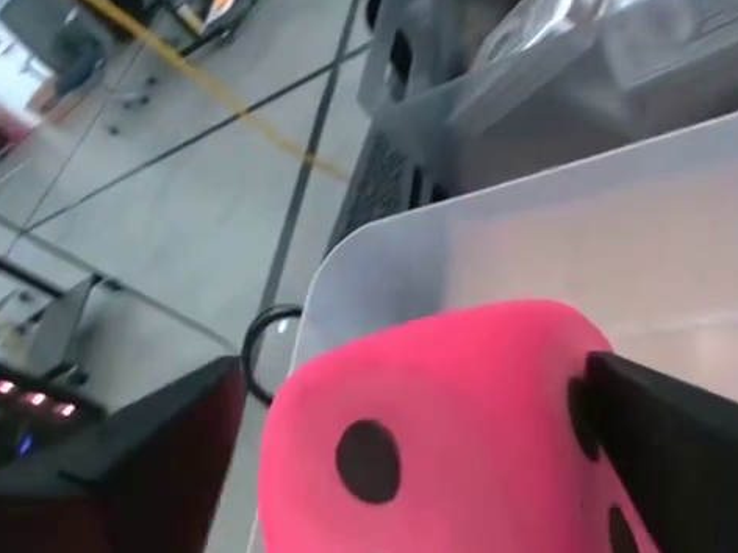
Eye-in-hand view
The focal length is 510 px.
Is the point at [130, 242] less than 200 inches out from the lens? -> yes
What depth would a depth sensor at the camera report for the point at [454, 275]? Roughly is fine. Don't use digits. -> seven inches
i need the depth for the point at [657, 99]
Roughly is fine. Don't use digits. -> eight inches
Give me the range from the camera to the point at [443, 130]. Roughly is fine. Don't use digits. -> eight inches
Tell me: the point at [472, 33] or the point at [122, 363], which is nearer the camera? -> the point at [472, 33]
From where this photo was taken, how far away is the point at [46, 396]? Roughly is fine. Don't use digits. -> seventy-three inches
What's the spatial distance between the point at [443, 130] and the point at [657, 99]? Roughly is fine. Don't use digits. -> three inches
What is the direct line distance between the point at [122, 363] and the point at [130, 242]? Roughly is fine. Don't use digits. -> thirty-three inches
